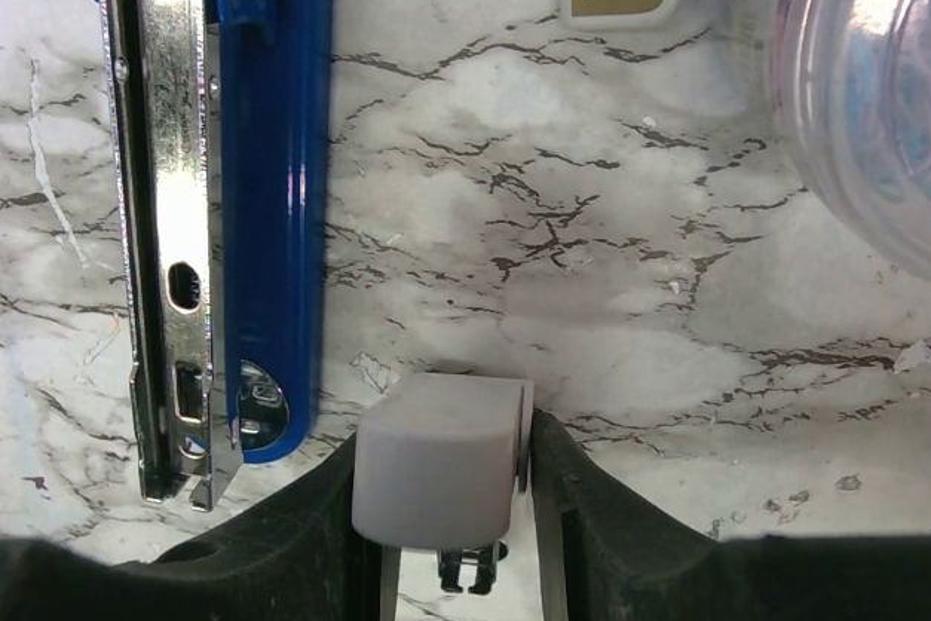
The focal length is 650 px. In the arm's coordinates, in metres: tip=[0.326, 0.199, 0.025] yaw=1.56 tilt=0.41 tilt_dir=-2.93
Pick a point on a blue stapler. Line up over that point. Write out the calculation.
Blue stapler: pixel (217, 45)
Spot straight below the gripper: (473, 400)
Offset right in the image ≈ -0.033 m
Offset up in the image ≈ 0.081 m
Image right, in the arm's axes = (cos(yaw), sin(yaw)) = (cos(1.56), sin(1.56)) = (0.011, 1.000)
Image up, in the arm's axes = (-sin(yaw), cos(yaw)) = (-1.000, 0.011)
Move = offset right · image right + offset up · image up = -0.033 · (0.011, 1.000) + 0.081 · (-1.000, 0.011) = (-0.081, -0.032) m
New position = tip + move = (0.326, 0.199) + (-0.081, -0.032) = (0.245, 0.167) m
Length of the move = √((-0.081)² + (-0.032)²) = 0.087 m
Lined up already (within 0.02 m)? 0.087 ≥ 0.02, so no
